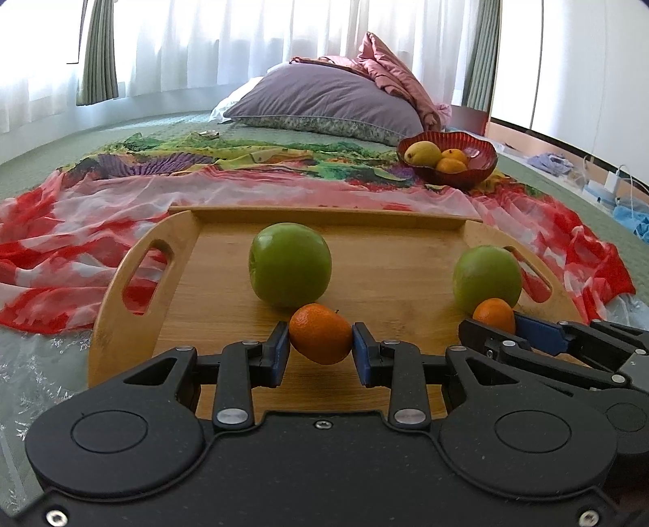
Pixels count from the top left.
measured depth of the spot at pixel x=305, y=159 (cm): 55.7
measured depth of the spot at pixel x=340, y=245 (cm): 29.4
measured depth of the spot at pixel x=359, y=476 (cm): 4.4
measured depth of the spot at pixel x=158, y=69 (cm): 123.9
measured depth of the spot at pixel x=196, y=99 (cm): 138.2
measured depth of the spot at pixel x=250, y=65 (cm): 133.3
